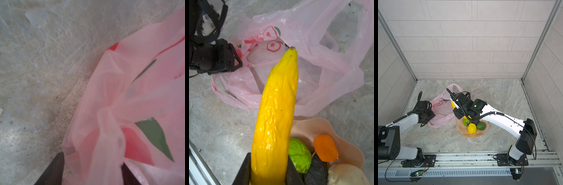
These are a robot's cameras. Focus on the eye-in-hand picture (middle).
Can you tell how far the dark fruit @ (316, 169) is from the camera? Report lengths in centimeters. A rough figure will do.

~24 cm

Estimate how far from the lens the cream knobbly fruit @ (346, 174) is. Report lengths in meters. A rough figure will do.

~0.20 m

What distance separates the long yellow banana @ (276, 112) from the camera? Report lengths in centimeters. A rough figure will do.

~7 cm

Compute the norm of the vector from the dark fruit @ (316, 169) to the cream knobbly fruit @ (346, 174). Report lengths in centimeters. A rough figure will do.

~6 cm

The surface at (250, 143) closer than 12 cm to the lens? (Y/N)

N

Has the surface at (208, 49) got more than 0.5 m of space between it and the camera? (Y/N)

N

